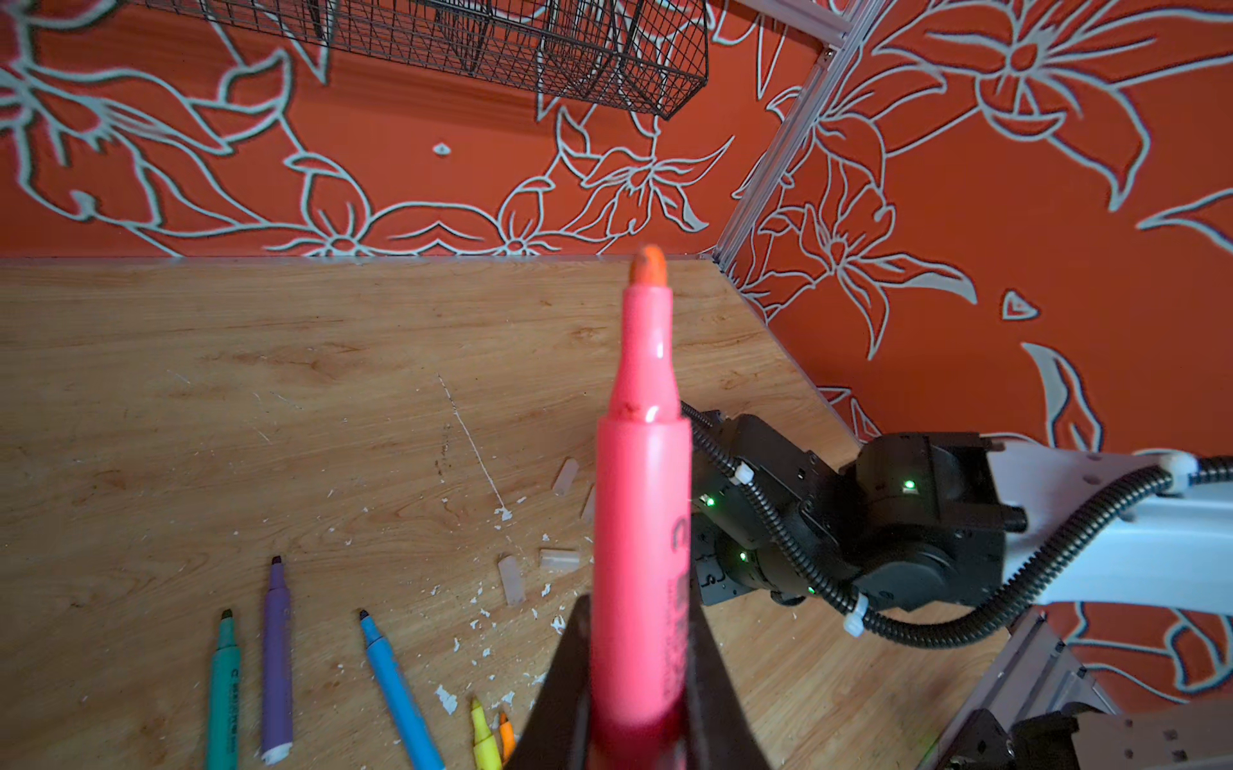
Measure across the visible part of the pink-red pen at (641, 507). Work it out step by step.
Actual span: about 1.5 cm
Edge pixels: (595, 507), (690, 509)
Span in pixels = sqrt((690 - 595)^2 + (509 - 507)^2) = 95 px
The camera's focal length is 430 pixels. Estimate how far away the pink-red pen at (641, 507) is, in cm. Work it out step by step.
Depth = focal length * actual span / span in pixels = 430 * 1.5 / 95 = 6.8 cm
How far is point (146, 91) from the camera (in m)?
0.391
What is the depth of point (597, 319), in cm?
64.9
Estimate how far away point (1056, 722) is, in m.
0.333
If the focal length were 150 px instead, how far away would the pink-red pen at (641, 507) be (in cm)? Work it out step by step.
Depth = focal length * actual span / span in pixels = 150 * 1.5 / 95 = 2.4 cm
